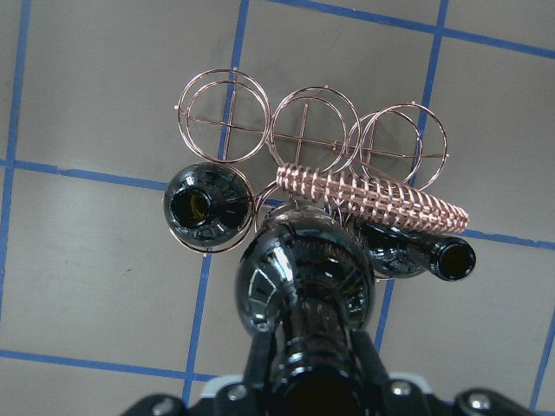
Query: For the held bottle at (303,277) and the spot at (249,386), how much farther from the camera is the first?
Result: 6.3 centimetres
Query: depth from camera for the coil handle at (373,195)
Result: 17.9 centimetres
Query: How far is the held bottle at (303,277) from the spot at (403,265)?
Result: 18.6 centimetres
